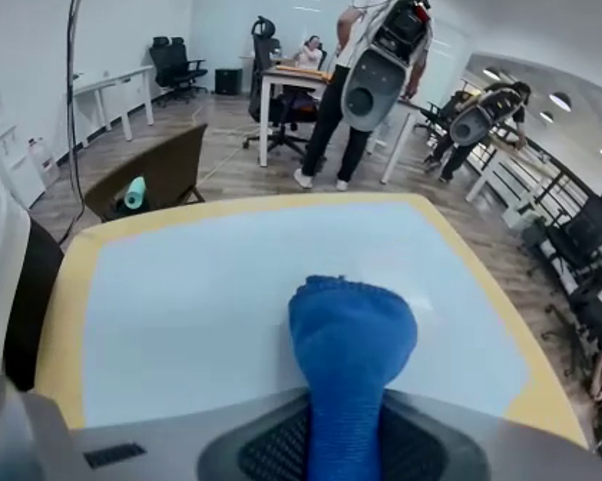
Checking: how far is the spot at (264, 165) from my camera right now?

1902 mm.

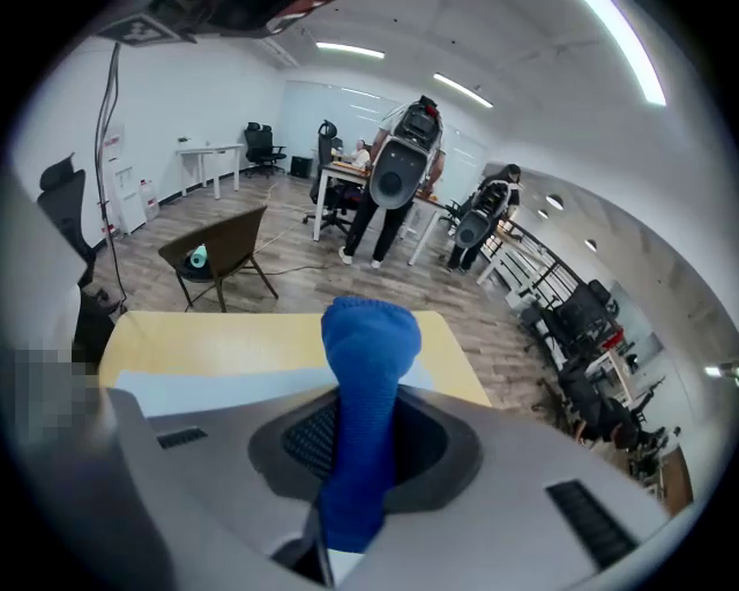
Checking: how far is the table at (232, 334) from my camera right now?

201 mm.

